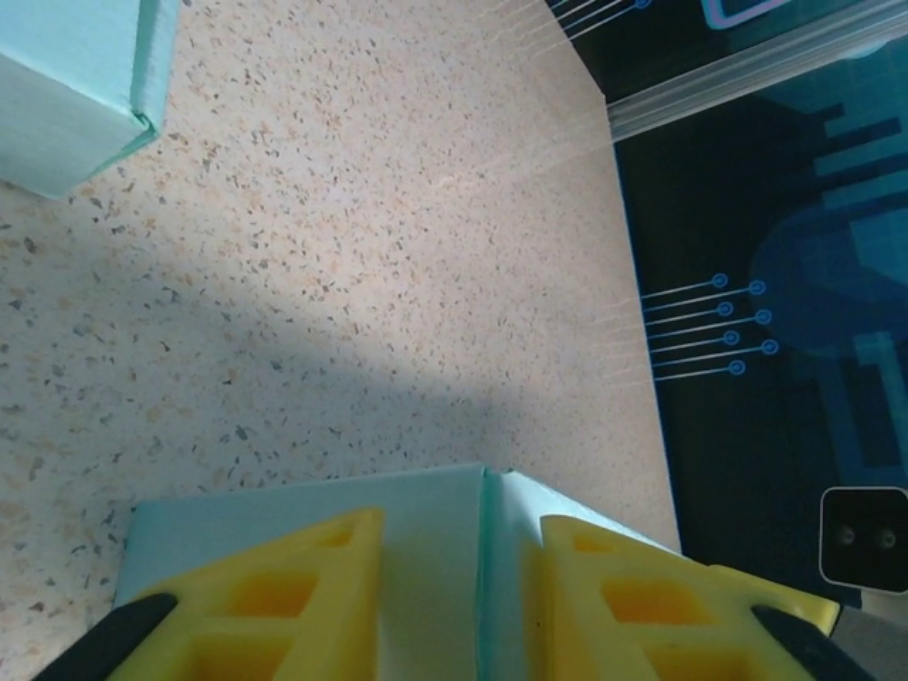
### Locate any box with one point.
<71, 85>

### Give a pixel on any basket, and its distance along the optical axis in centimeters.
not visible

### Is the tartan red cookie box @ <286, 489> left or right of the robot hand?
not found

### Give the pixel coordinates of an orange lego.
not found

